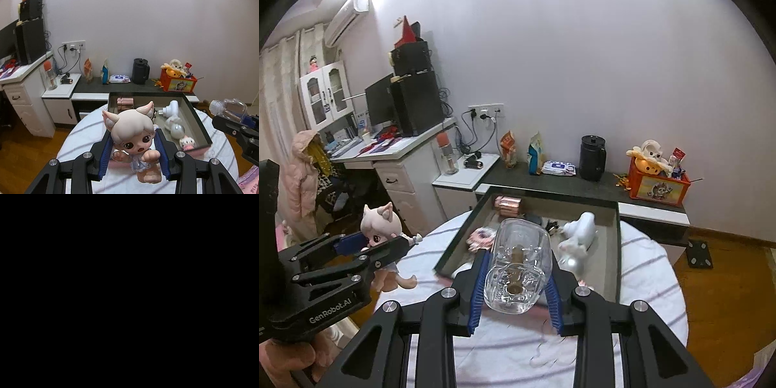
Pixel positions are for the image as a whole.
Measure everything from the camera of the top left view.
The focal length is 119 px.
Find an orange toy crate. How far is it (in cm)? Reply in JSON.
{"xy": [177, 82], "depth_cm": 104.4}
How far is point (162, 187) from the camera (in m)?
0.223
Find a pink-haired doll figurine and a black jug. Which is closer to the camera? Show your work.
Pink-haired doll figurine: pixel (133, 136), depth ≈ 9.4 cm
Black jug: pixel (140, 70), depth ≈ 104.6 cm
Compare the depths: 9.4 < 104.6
Answer: pink-haired doll figurine
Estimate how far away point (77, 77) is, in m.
1.077
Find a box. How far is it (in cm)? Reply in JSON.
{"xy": [199, 121], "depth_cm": 32.9}
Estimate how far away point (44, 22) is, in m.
0.726
